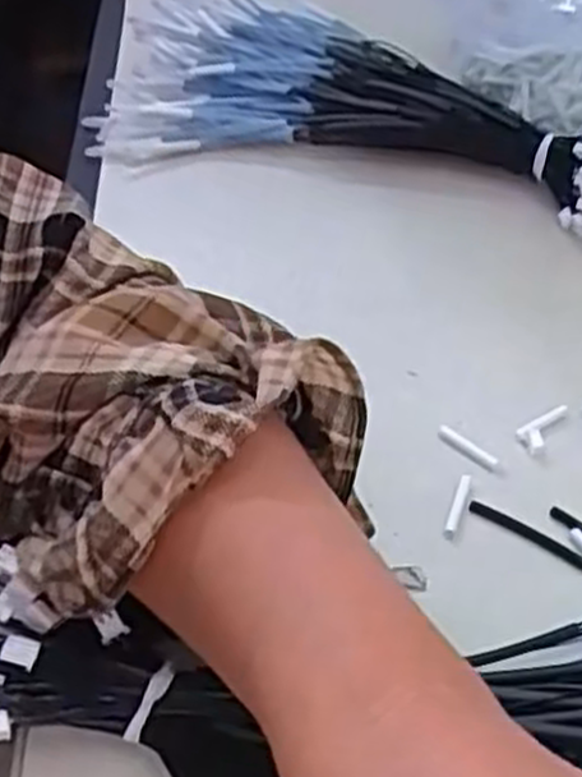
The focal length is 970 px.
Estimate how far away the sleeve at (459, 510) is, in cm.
33.0
